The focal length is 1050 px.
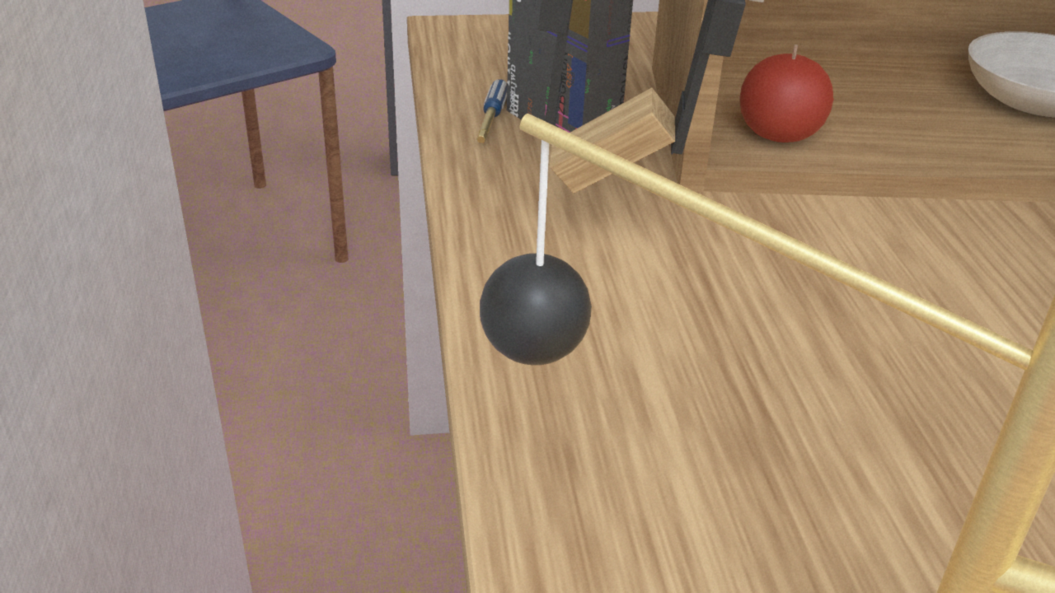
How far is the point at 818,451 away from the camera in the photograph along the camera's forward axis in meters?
0.534

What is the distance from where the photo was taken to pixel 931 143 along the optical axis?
2.568 feet

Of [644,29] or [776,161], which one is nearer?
[776,161]

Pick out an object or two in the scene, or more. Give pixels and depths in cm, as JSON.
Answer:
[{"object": "block", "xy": [618, 136], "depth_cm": 61.1}]

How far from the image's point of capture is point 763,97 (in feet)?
2.436

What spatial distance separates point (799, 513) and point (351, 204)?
1.997 m

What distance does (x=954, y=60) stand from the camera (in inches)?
36.03

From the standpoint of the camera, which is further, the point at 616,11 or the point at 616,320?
the point at 616,11

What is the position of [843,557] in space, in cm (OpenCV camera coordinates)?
(14.3, 11.9, 47.8)

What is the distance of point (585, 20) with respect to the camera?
727 mm

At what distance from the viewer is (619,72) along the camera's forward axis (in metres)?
0.766

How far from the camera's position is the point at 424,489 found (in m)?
1.683

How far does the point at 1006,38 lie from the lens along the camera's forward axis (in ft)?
2.884

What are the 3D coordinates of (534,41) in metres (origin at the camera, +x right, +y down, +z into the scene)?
(0.005, -0.190, 0.782)

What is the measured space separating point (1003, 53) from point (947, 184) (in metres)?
0.211

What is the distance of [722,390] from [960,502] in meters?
0.130

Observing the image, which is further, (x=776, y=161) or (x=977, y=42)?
(x=977, y=42)

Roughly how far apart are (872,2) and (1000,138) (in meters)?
0.173
